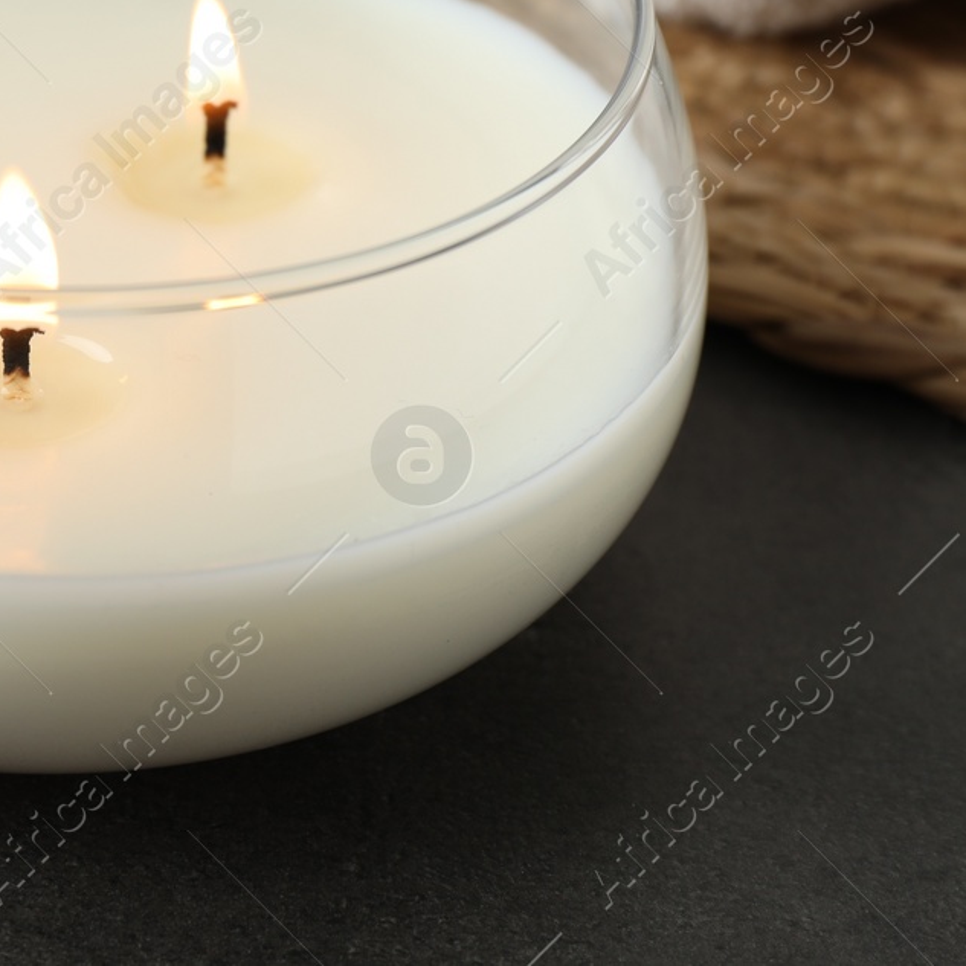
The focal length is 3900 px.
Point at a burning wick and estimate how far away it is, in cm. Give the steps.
Pixel: (19, 270)
Endpoints: (14, 400), (16, 173)
Apparent size = √((16 − 14)² + (400 − 173)²) = 227 px
Physical size ≈ 2.6 cm
Distance from the camera = focal length × physical size / apparent size = 3900 × 2.6 / 227 = 44.7 cm
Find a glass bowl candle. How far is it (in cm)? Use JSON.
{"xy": [43, 257], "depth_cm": 44.7}
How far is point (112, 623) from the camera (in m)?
0.432
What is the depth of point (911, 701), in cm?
49.8
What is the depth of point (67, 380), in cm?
44.6
